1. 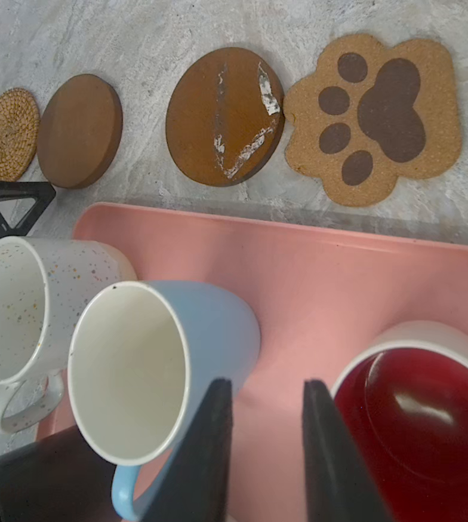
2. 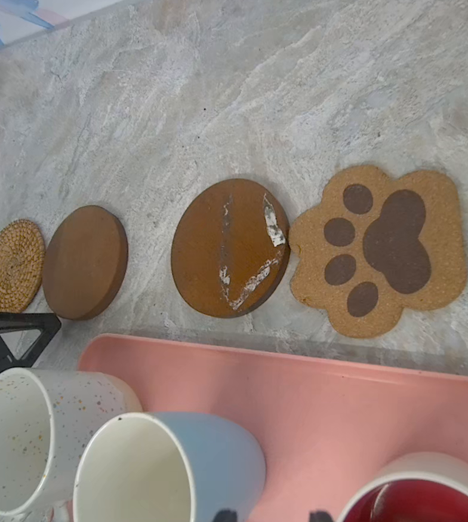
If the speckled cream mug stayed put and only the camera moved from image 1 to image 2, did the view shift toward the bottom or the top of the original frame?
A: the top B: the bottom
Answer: A
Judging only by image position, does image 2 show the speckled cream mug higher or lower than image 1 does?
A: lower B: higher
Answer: A
